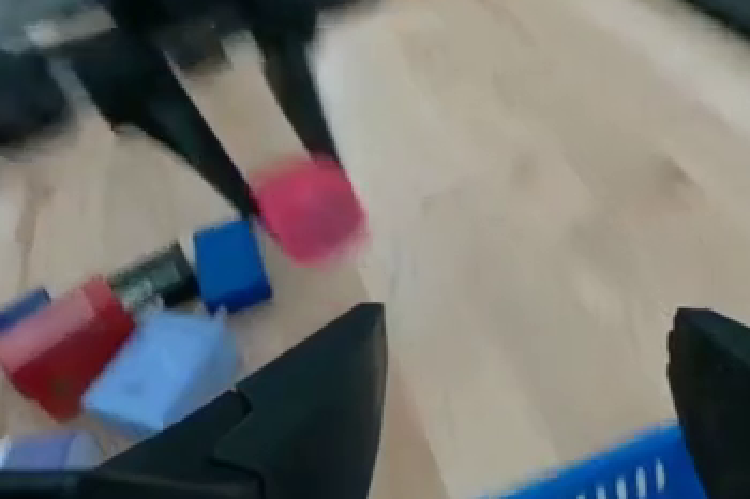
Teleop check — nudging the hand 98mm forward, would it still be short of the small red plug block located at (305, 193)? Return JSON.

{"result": true}

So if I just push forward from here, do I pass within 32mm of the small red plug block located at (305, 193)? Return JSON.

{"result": false}

